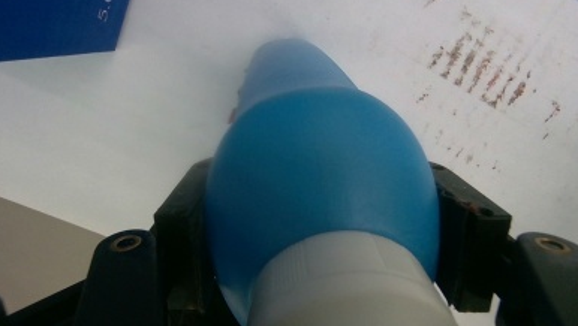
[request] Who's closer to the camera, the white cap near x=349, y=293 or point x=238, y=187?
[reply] The white cap near x=349, y=293.
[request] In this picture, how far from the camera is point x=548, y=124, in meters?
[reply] 0.238 meters.
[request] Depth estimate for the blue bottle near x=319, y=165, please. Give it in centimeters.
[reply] 6.7 centimeters.
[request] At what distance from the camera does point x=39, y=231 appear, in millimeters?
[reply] 250 millimeters.
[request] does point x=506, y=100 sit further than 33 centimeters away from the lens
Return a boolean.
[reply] False
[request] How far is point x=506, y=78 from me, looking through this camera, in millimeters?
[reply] 223 millimeters.
